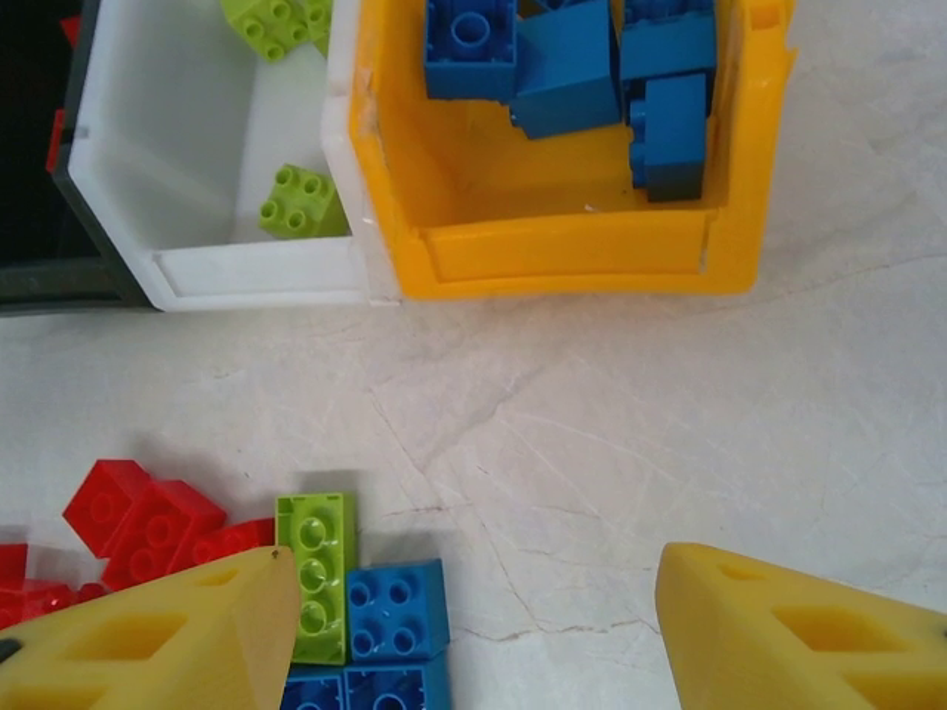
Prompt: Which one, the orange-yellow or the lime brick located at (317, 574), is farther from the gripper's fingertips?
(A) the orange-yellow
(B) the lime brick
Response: B

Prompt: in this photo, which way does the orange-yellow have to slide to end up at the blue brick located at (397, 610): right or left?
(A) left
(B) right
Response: A

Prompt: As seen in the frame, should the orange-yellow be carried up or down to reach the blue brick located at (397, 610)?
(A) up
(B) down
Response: B

